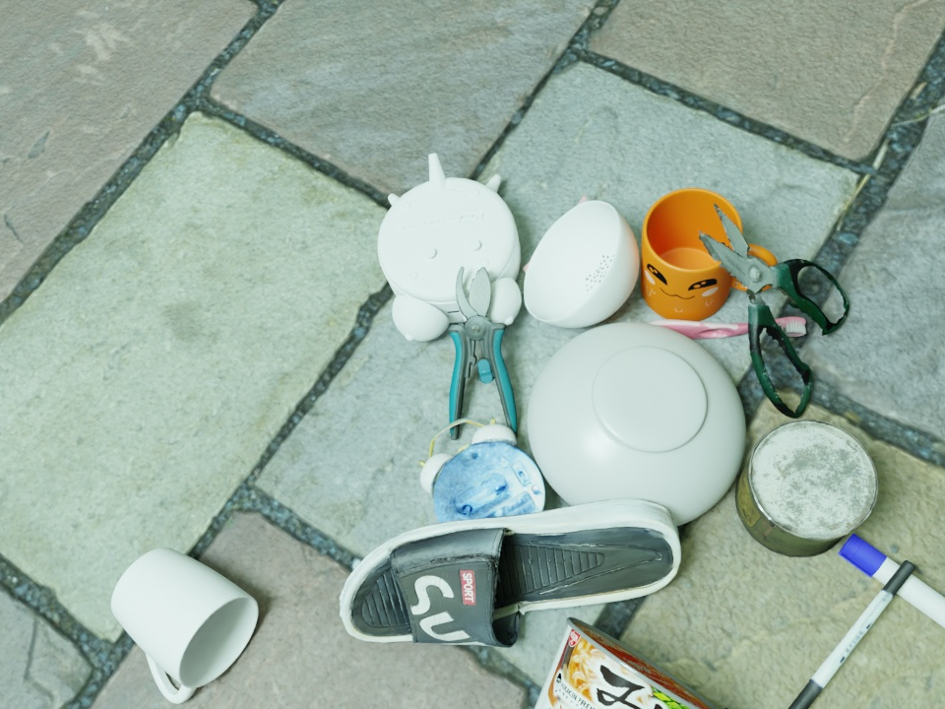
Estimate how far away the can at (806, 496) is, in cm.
68.2
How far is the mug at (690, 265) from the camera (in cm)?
75.2
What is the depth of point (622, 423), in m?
0.68
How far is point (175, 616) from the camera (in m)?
0.68
